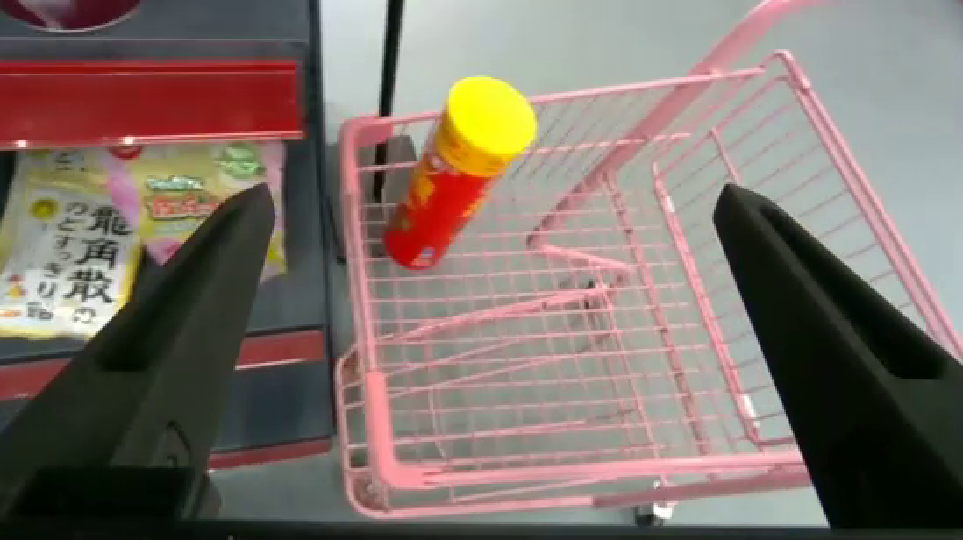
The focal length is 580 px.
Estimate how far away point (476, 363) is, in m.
1.145
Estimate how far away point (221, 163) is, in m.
0.505
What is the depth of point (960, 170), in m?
1.848
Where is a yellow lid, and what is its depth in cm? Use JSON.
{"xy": [490, 113], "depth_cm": 42.1}
